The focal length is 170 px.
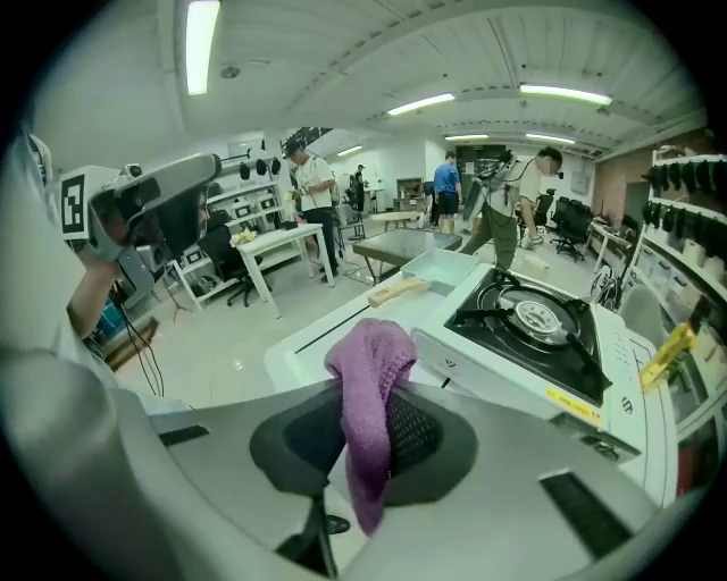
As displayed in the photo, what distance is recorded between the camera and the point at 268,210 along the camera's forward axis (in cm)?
244.2

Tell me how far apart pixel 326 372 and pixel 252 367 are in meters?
1.42

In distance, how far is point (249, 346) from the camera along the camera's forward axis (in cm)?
141.8

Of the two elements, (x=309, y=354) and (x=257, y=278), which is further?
(x=257, y=278)

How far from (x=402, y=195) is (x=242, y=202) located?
4563mm

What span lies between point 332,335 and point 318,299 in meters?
1.71

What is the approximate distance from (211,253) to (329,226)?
1568mm

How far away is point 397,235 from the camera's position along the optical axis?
54.33 inches

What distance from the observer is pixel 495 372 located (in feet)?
0.48

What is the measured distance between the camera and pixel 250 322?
67.69 inches

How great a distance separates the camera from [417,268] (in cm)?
51.8

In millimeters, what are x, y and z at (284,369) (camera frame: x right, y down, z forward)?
(-145, 134, 271)

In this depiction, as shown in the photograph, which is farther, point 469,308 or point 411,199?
point 411,199

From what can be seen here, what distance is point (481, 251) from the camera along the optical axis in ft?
8.60

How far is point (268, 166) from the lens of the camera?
7.647 feet

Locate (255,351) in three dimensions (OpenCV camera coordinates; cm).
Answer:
(-103.1, 53.5, 137.3)

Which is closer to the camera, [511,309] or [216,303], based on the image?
[511,309]
